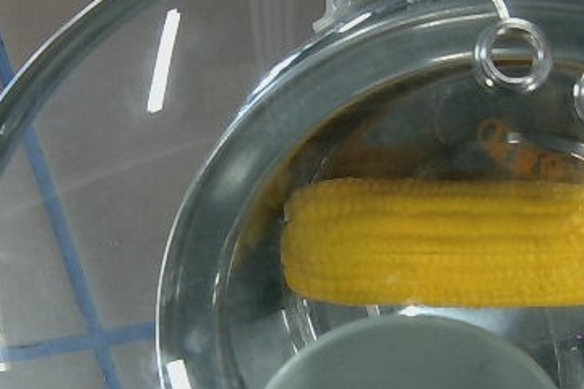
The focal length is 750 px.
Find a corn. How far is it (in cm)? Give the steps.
Pixel: (448, 243)
Edges: (528, 304), (530, 181)
Size in the image = sqrt((530 - 528)**2 + (304 - 181)**2) = 123 px
Actual size ~ 4.2 cm
Depth = focal length * actual size / size in the image = 750 * 4.2 / 123 = 25.6 cm
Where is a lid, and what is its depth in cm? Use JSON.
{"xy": [480, 114], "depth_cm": 24.5}
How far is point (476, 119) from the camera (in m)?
0.246
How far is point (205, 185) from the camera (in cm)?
24.0
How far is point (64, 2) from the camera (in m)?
0.394
